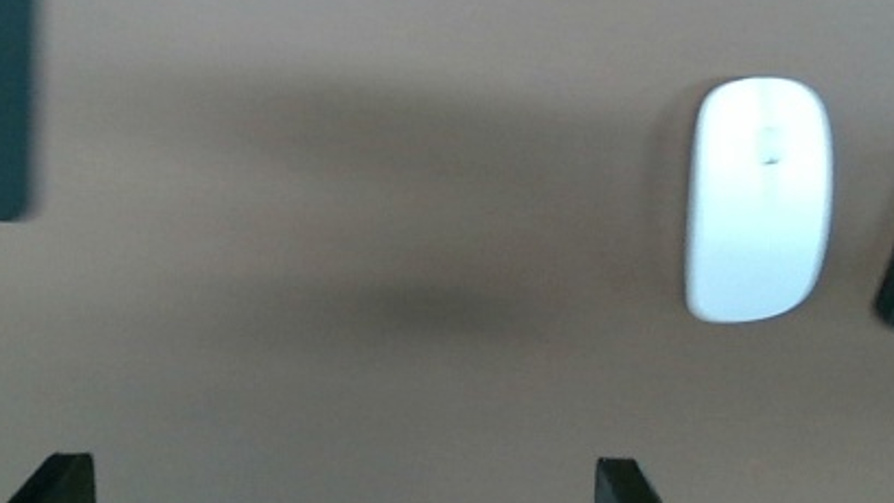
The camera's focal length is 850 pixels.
Q: What about the mouse, within 0.5 meters of the jaw tips? (Y/N)
A: Y.
